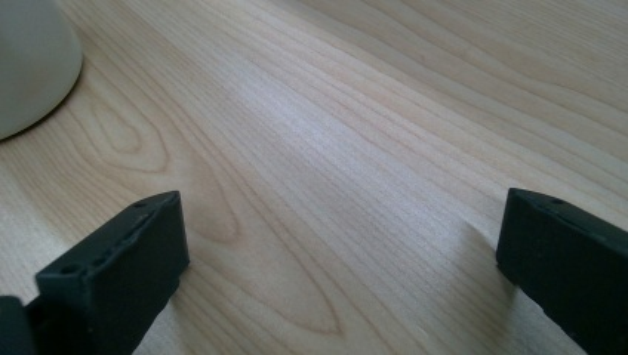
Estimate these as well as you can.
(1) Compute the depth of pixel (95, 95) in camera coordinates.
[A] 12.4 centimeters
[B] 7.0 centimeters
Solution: [A] 12.4 centimeters
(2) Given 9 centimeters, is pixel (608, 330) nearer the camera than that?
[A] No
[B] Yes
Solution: [B] Yes
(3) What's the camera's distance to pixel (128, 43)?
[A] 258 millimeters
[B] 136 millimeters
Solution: [B] 136 millimeters
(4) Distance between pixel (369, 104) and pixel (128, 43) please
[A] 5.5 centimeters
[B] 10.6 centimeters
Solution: [B] 10.6 centimeters
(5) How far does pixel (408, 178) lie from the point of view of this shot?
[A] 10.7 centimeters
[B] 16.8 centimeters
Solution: [A] 10.7 centimeters
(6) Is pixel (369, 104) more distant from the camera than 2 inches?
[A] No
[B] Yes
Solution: [B] Yes
